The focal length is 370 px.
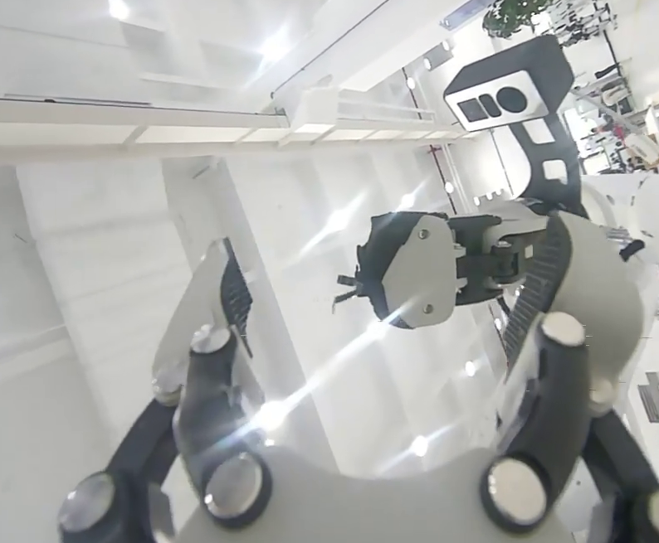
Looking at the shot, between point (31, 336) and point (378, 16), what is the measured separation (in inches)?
216.07

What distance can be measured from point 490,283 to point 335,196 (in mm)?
6032

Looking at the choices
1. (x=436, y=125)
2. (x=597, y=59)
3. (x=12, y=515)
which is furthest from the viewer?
(x=436, y=125)

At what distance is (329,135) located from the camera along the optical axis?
6046mm

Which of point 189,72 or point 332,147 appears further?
point 332,147

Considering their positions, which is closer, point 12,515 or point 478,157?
point 12,515

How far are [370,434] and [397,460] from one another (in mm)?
666

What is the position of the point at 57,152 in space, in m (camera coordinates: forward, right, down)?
(4.017, -2.683, -1.235)

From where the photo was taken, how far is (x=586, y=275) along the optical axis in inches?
3.40

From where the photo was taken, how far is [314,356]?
5458mm

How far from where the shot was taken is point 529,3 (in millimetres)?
4225

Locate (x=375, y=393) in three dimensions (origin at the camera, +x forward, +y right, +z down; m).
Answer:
(5.913, 0.773, 1.833)

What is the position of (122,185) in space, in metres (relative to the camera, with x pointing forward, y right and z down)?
(4.400, -2.265, -1.007)

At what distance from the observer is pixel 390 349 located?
6.018 metres

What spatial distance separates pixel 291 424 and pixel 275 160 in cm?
377.9

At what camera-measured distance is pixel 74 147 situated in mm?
4109

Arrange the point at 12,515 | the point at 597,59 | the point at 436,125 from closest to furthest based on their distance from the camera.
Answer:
1. the point at 12,515
2. the point at 597,59
3. the point at 436,125

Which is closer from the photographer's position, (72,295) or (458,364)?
(72,295)

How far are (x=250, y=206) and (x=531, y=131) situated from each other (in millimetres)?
5268

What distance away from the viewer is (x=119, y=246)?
14.362ft

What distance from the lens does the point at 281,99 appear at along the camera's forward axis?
5.946m

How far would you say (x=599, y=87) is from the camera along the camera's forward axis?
516.8 cm

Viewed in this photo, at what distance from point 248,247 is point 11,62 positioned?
292.9 cm
